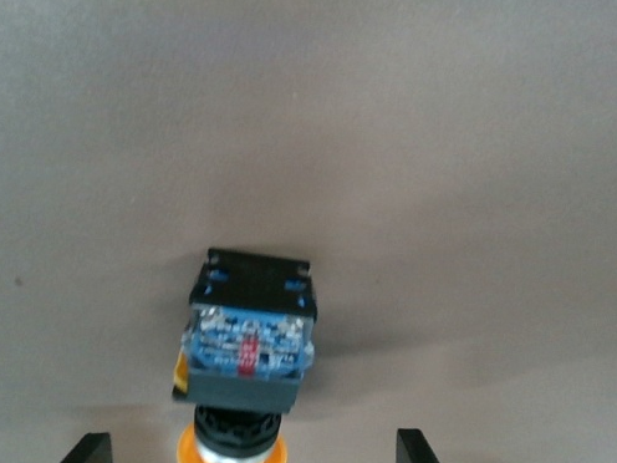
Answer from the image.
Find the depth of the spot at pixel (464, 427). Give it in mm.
That's 189mm.
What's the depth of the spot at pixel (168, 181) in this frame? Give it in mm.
Estimated at 136mm.
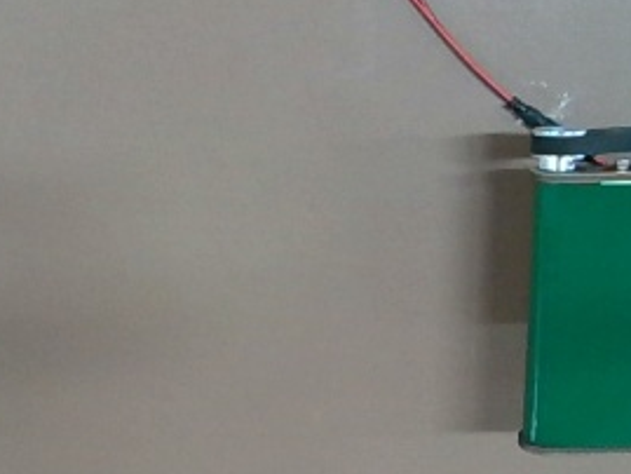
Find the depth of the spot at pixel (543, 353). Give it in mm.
That's 513mm.
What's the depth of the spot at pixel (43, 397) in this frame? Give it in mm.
Estimated at 568mm.
